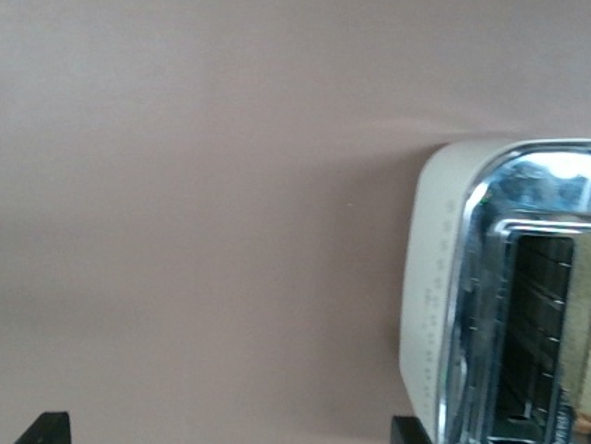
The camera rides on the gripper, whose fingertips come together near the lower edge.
How far ahead, along the approach direction, is the toaster at 503,207 from the gripper fingers?
[A] 0.442 m
[B] 0.165 m
[C] 0.270 m
[D] 0.101 m
-> [B]
How far left/right must the TCP travel to sit in line with the toaster at 503,207?
[A] right by 0.150 m
[B] left by 0.150 m
-> [A]
wrist cam: the toaster at 503,207 above or below the jaws' center line, how far
[A] up by 0.054 m
[B] down by 0.054 m
-> [A]
